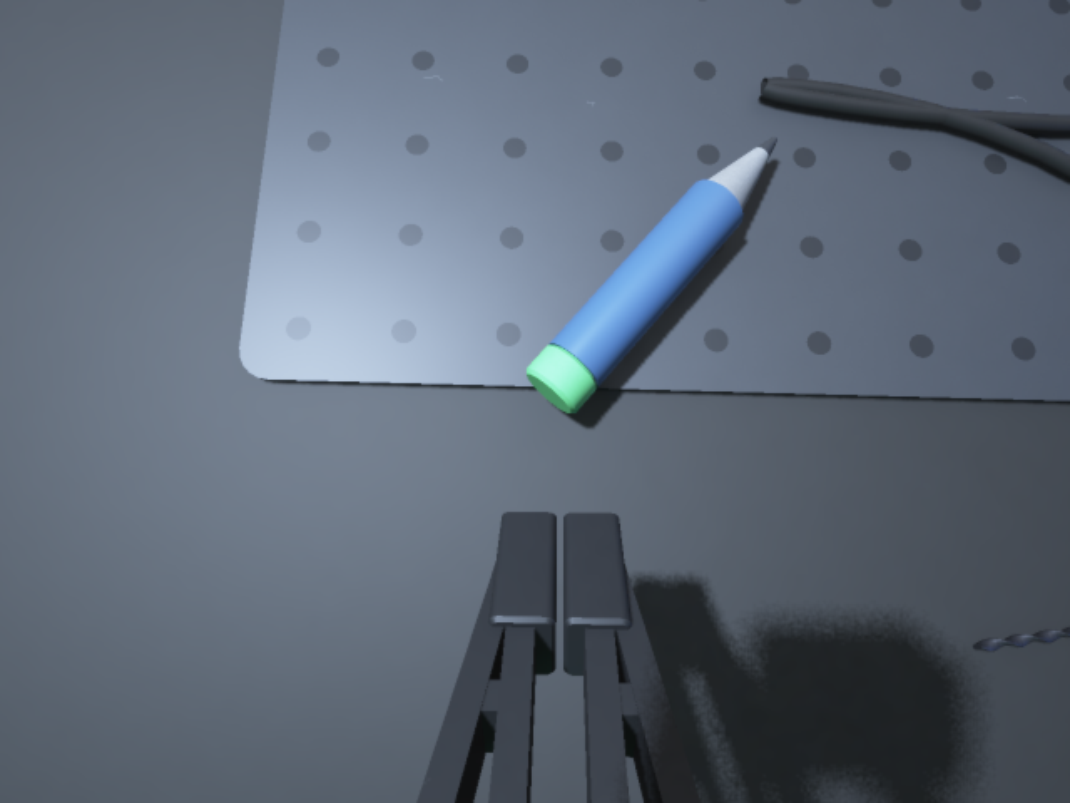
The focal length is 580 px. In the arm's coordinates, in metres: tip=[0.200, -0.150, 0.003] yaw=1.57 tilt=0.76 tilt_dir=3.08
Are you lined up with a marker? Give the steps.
Marker: at (646, 285)
Where the gripper would land if lowered straight down: (543, 530)
Offset right in the picture ~ 0.024 m
Offset up in the picture ~ 0.060 m
Picture right, in the arm's axes = (cos(yaw), sin(yaw)) = (cos(1.57), sin(1.57)) = (0.001, 1.000)
Picture up, in the arm's axes = (-sin(yaw), cos(yaw)) = (-1.000, 0.001)
Move = offset right * picture right + offset up * picture up = 0.024 * (0.001, 1.000) + 0.060 * (-1.000, 0.001) = (-0.060, 0.024) m
Goal = tip + move = (0.200, -0.150) + (-0.060, 0.024) = (0.140, -0.126) m
Length of the move = sqrt((-0.060)**2 + 0.024**2) = 0.065 m
Lined up (within 0.02 m)? 0.065 >= 0.02, so no
